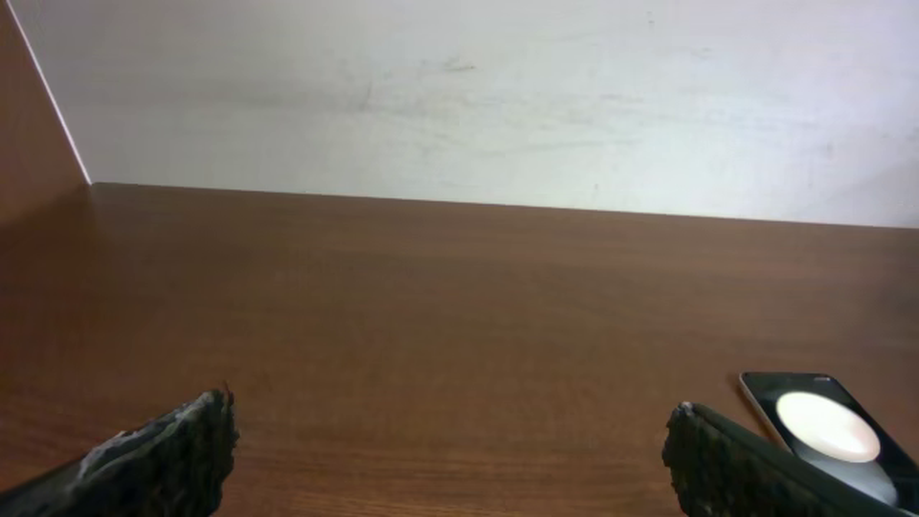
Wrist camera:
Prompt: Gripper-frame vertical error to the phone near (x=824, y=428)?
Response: 6.3 inches down.

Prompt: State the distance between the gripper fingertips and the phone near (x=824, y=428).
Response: 12.9 inches.

